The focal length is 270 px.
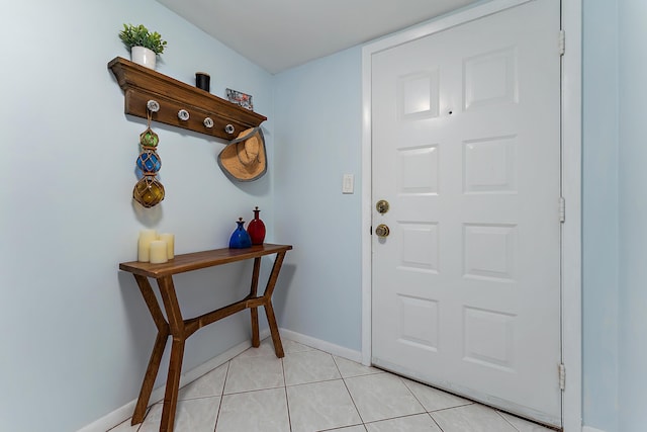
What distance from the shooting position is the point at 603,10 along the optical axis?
1.15m

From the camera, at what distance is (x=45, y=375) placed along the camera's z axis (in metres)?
1.08

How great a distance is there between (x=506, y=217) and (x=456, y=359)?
2.67 feet

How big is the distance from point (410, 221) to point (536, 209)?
591 millimetres

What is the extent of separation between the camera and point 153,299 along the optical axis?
1.27m

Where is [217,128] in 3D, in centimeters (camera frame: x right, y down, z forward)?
(-66, -54, 170)

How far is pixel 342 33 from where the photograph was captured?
1.69m

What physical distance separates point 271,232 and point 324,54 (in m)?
1.37

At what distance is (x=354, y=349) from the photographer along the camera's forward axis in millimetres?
1851

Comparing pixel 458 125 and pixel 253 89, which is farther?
pixel 253 89

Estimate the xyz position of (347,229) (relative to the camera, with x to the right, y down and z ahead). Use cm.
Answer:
(16, 9, 187)

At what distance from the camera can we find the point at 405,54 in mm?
1620

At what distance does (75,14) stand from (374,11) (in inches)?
54.8

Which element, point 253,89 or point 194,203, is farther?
point 253,89

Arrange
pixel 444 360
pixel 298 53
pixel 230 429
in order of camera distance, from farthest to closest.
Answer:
pixel 298 53
pixel 444 360
pixel 230 429

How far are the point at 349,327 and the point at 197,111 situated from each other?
65.3 inches

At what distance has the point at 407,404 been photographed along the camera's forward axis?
1433 mm

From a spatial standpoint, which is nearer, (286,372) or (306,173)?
(286,372)

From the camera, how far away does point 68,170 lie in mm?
1135

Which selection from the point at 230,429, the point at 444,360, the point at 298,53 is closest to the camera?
the point at 230,429

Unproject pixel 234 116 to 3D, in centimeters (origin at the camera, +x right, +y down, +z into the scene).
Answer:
(-58, -64, 176)

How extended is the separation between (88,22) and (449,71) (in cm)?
172

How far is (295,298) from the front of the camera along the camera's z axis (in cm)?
212
